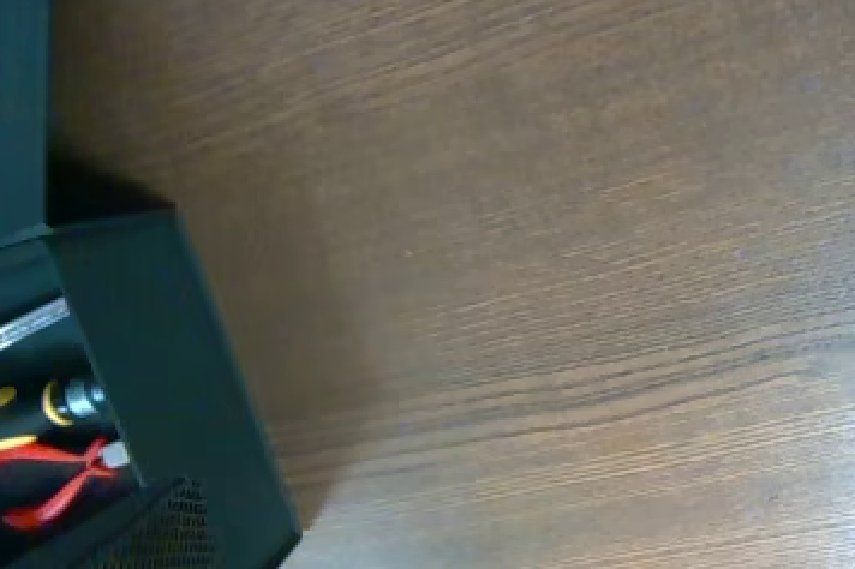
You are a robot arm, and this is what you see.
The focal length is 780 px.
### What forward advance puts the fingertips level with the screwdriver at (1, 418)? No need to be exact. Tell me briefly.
Around 0.24 meters forward.

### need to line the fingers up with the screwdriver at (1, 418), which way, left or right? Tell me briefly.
Left, judging by the image.

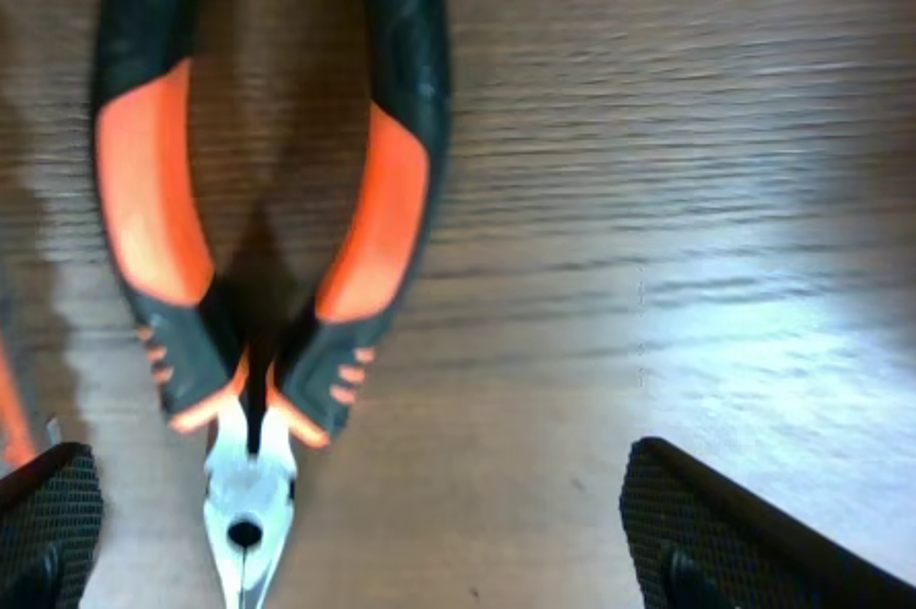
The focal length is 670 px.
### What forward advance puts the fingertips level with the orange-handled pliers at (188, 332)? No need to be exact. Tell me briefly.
Around 0.02 meters forward.

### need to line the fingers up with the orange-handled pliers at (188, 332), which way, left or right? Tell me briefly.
Left, judging by the image.

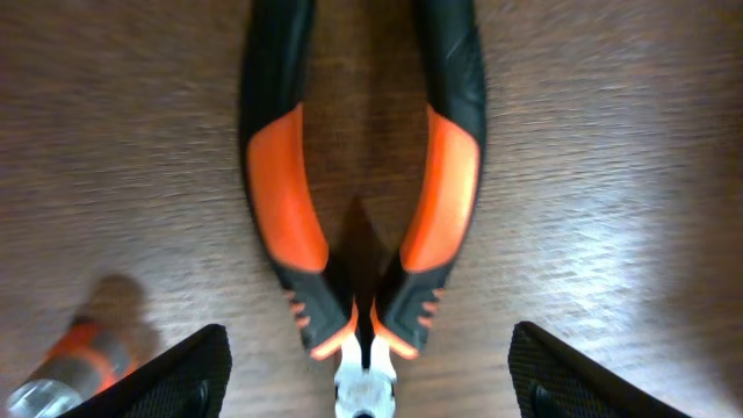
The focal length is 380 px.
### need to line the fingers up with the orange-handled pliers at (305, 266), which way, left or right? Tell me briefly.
Left, judging by the image.

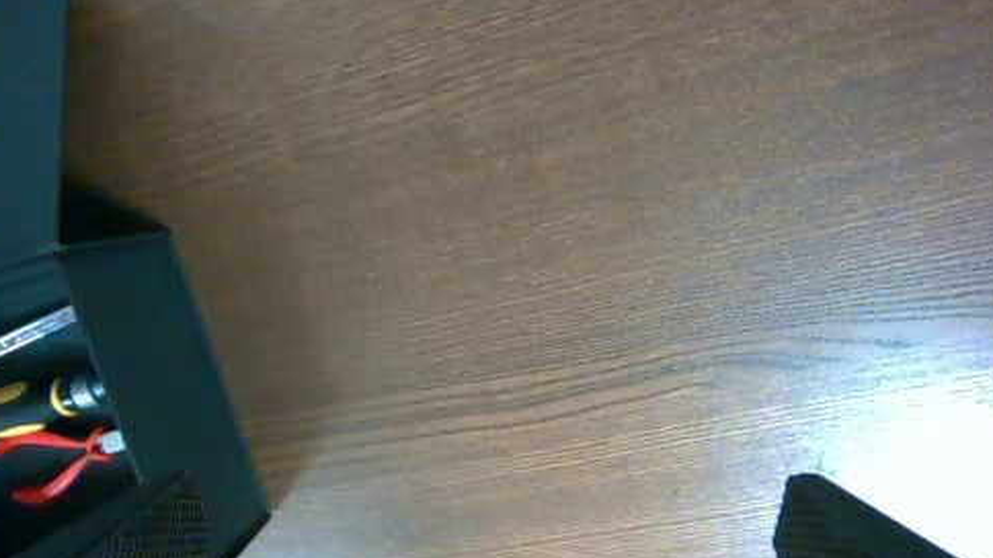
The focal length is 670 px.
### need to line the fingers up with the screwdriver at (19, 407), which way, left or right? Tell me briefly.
Left, judging by the image.

